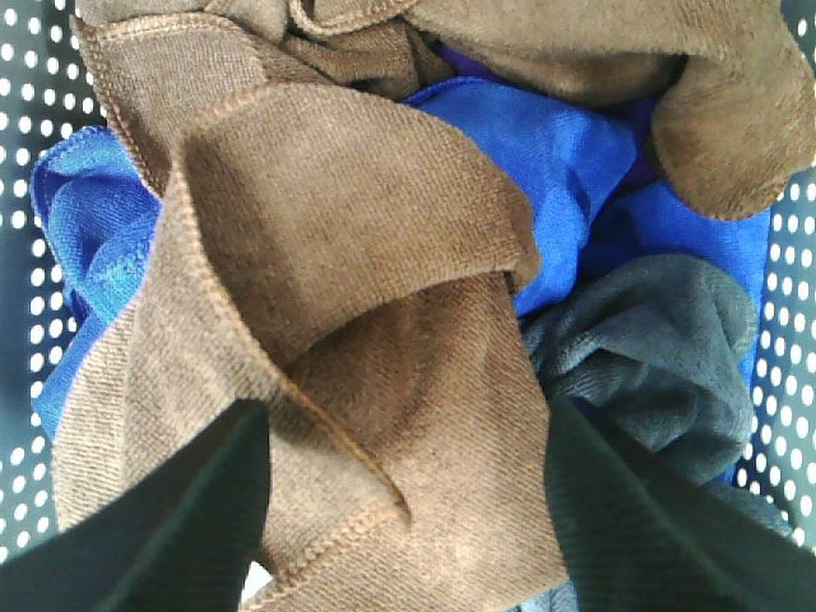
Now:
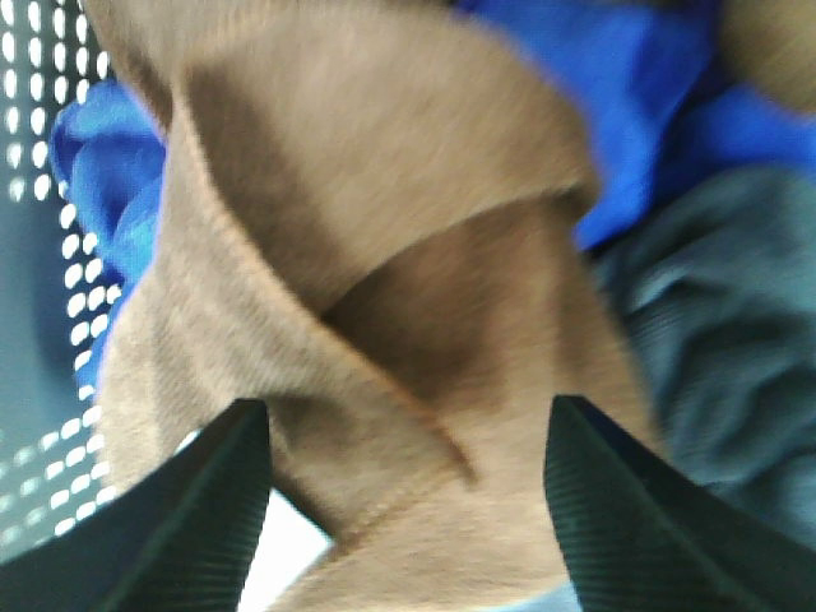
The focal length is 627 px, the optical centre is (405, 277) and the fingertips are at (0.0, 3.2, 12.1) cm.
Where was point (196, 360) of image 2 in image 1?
[169, 401]
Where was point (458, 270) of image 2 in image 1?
[408, 334]
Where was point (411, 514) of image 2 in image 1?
[351, 551]
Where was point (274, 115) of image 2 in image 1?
[258, 184]
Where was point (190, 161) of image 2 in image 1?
[182, 224]
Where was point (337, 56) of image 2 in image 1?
[318, 140]
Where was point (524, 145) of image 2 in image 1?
[475, 229]
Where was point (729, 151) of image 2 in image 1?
[650, 238]
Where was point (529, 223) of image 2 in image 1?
[475, 295]
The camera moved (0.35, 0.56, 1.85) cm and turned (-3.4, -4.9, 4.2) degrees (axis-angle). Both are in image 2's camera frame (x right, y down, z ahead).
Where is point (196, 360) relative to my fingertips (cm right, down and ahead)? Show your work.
In image 1: (169, 401)
Lens distortion: small
Without the rotation = (169, 401) rotated by (3.4, 4.9, -4.2) degrees = (238, 374)
Disparity in x = 238 - 196 = 42 px
Pixels from centre = 238 - 405 = -167 px
Depth = (focal length * move right - pixels from centre * move ahead) / disparity = (627 * 0.35 - (-167) * 1.85) / 42 = (219.45 - (-308.95)) / 42 = 528.4 / 42 = 12.6 cm
Right of the camera = (x - centre x) * depth / focal length = (196 - 405) * 12.6 / 627 = -4.2 cm
Down from the camera = (y - centre y) * depth / focal length = (360 - 277) * 12.6 / 627 = 1.7 cm
Offset = (right, down, depth) - fingertips = (-4.2, 1.7, 12.6) - (0.0, 3.2, 12.1) = (-4.2, -1.5, 0.5) cm
Between the fingers? maybe
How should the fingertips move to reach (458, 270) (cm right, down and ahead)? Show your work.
In image 1: (408, 334)
Lens distortion: small
Without the rotation = (408, 334) rotated by (3.4, 4.9, -4.2) degrees = (464, 294)
Disparity in y = 294 - 270 = 24 px
Pixels from centre = 294 - 277 = 17 px
Depth = (focal length * move down - pixels from centre * move ahead) / disparity = (627 * 0.56 - 17 * 1.85) / 24 = (351.12 - 31.45) / 24 = 319.67 / 24 = 13.3 cm
Right of the camera = (x - centre x) * depth / focal length = (458 - 405) * 13.3 / 627 = 1.1 cm
Down from the camera = (y - centre y) * depth / focal length = (270 - 277) * 13.3 / 627 = -0.1 cm
Offset = (right, down, depth) - fingertips = (1.1, -0.1, 13.3) - (0.0, 3.2, 12.1) = (1.1, -3.3, 1.2) cm
Between the fingers? no
